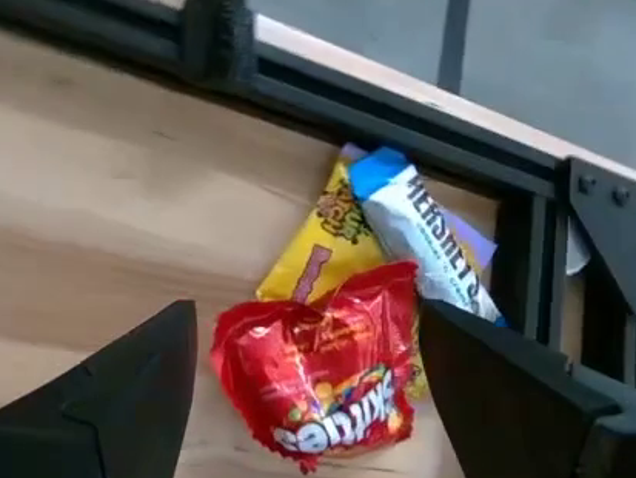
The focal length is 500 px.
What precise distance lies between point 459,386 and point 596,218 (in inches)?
6.81

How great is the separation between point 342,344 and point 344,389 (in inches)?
0.57

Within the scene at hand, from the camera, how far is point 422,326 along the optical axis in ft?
0.349

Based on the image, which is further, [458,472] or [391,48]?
[391,48]

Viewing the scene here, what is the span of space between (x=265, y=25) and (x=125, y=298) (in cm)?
11.6

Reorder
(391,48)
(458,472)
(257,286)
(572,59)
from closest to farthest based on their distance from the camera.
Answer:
(257,286) < (458,472) < (391,48) < (572,59)

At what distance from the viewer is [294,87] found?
183mm

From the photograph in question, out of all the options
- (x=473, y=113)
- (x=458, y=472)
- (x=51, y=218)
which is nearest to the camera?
(x=51, y=218)

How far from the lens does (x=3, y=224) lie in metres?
0.150

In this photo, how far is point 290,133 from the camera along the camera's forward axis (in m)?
0.198

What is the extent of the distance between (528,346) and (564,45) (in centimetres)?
183.0

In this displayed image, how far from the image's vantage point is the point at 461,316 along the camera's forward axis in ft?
0.319

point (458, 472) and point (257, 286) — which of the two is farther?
point (458, 472)

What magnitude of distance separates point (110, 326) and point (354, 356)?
8.3 cm

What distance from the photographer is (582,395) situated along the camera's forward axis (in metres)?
0.067

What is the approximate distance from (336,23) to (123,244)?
125.2 cm

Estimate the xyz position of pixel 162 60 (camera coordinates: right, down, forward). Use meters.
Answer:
(-0.053, -0.060, 0.164)

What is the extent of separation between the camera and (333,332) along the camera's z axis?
171 millimetres

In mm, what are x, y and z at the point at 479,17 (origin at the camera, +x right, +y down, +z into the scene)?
(471, -651, 1507)

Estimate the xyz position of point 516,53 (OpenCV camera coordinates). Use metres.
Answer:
(0.589, -0.556, 1.545)

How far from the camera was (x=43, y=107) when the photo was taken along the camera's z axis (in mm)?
161

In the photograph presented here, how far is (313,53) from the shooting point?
0.193m

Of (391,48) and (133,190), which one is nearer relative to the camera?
(133,190)
